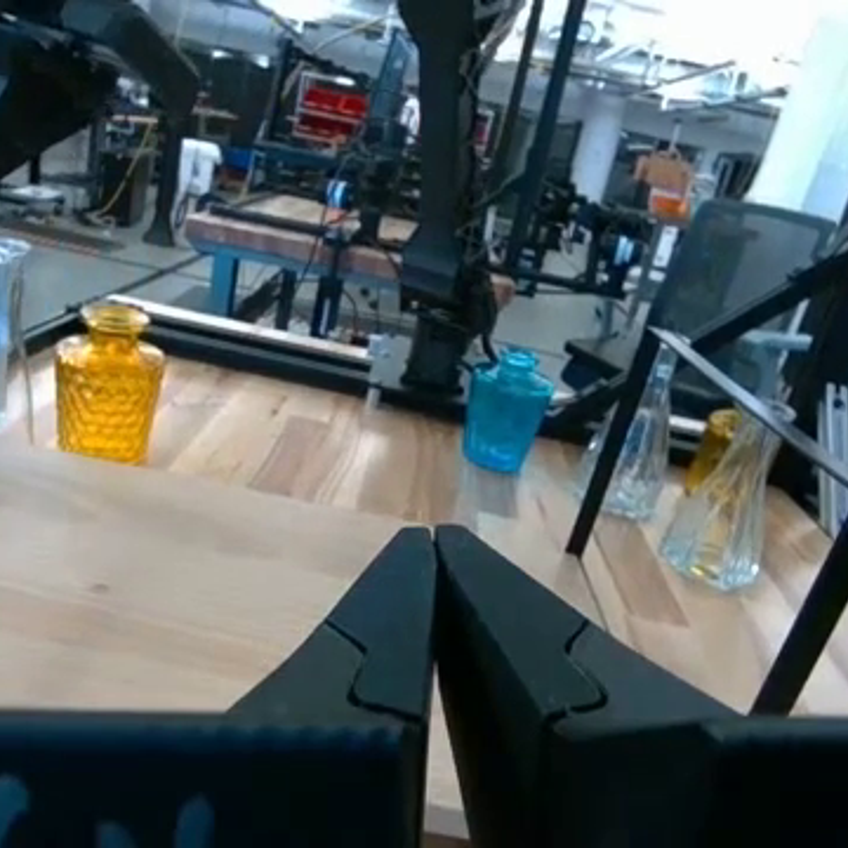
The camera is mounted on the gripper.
Question: How far would my fingertips travel in a straight line to get to the amber-yellow vase at (111, 366)? (Unit: cm) No need to be exact. Leave out the unit.
Answer: 44

